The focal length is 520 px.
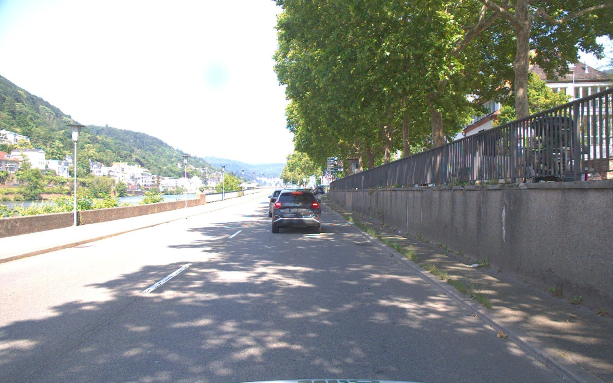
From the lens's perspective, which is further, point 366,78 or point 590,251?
point 366,78

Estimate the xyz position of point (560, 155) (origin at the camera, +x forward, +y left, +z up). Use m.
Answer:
(7.18, -3.47, 0.44)

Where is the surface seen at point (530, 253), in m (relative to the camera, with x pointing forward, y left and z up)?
(7.78, -3.30, -0.93)

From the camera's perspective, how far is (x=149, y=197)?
37.5 metres

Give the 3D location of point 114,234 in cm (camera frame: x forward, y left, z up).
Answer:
(1888, 721, -159)

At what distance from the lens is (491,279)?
818cm

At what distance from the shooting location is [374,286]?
8.31 m

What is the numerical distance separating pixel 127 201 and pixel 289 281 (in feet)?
87.2

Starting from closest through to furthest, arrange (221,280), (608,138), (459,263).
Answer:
(608,138), (221,280), (459,263)

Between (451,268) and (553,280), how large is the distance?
2470 mm

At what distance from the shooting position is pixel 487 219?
9553 mm

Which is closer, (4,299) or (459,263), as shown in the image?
(4,299)

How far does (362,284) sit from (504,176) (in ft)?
10.4

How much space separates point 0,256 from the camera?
40.4 feet

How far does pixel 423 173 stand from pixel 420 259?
16.8ft

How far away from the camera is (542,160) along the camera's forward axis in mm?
7725

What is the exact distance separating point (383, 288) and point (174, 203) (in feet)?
110

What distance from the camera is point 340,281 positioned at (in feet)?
28.8

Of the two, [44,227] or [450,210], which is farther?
[44,227]

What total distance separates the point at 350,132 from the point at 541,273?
126 ft

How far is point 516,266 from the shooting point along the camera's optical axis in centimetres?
827

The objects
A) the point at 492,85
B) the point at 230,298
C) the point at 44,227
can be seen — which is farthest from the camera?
the point at 492,85

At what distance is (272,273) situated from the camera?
379 inches
